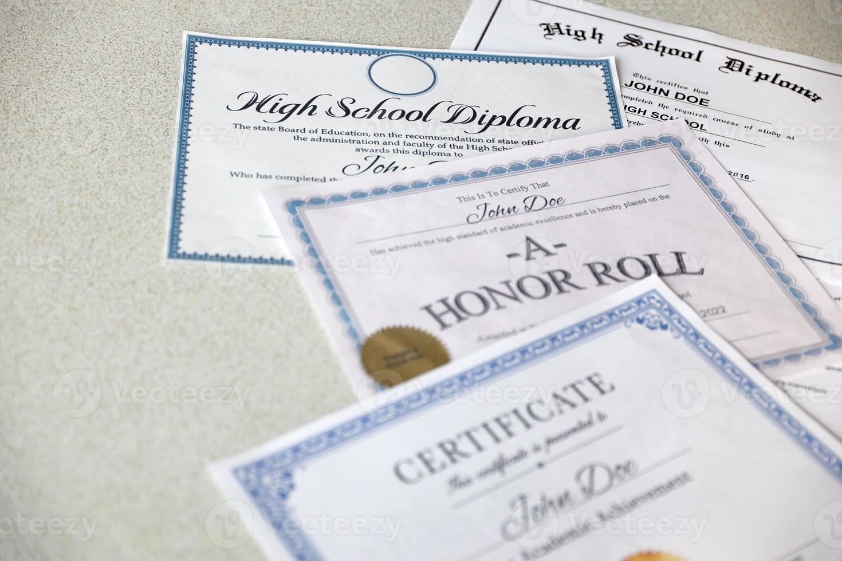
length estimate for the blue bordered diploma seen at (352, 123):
11.2 inches.
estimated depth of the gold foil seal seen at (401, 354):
20.1 inches.
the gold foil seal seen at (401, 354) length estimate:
1.8 inches.
